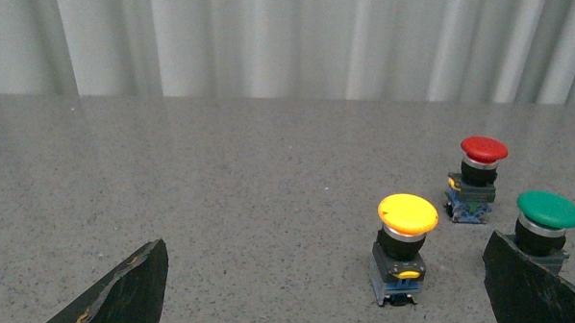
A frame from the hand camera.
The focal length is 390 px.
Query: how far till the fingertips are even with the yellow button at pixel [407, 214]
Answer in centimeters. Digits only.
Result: 12.7
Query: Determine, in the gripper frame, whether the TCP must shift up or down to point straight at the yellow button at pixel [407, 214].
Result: down
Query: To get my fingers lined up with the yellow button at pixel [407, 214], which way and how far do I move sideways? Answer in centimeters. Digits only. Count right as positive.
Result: 7.3
